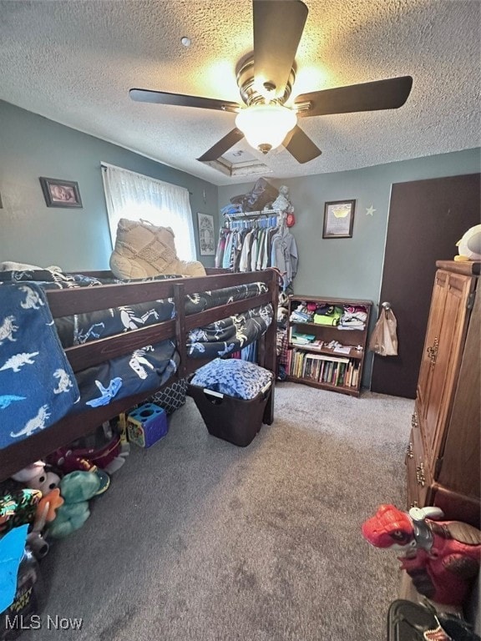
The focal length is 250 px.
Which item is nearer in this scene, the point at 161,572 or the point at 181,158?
the point at 161,572

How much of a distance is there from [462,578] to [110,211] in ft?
9.33

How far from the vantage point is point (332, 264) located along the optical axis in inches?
111

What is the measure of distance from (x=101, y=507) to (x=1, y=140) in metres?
2.27

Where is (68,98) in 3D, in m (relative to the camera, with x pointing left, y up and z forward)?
(1.00, 1.29, 1.46)

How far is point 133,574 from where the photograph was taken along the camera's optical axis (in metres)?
1.15

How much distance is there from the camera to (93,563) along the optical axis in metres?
1.19

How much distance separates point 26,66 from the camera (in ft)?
3.95

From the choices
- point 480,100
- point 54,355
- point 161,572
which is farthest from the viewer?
point 480,100

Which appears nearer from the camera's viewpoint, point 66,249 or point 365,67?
point 365,67

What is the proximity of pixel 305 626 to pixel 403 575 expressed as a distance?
485 mm

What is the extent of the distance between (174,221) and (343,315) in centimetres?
208

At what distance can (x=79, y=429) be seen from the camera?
970 mm

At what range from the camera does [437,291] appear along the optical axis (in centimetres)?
153

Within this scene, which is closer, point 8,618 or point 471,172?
point 8,618

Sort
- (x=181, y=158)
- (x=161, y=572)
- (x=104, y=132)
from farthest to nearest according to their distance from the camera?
(x=181, y=158) → (x=104, y=132) → (x=161, y=572)

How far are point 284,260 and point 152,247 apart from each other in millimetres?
1542

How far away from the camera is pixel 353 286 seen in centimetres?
277

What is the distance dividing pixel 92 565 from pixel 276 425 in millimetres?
1467

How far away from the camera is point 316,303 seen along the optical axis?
290 cm

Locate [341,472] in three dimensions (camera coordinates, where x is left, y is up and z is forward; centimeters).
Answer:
(-69, -104, 171)

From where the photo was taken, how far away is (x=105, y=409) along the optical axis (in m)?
1.04

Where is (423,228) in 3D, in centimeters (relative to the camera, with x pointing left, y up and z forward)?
(-171, 86, 235)
